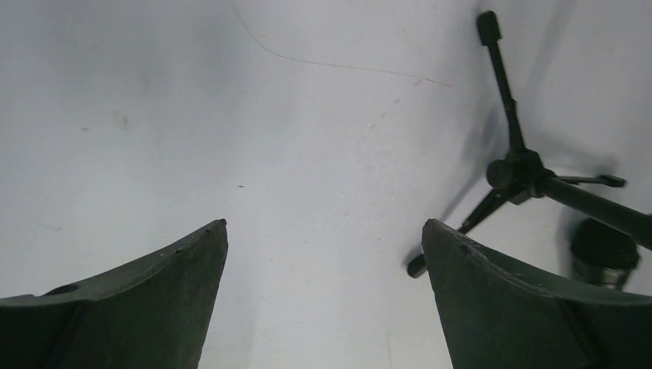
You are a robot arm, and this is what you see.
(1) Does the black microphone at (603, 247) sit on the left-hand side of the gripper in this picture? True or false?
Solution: False
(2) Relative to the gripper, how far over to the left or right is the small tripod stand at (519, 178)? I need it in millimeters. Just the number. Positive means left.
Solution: -144
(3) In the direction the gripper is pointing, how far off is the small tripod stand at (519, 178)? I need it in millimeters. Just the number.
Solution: 80
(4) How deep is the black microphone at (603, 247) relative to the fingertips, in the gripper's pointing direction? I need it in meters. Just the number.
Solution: 0.062
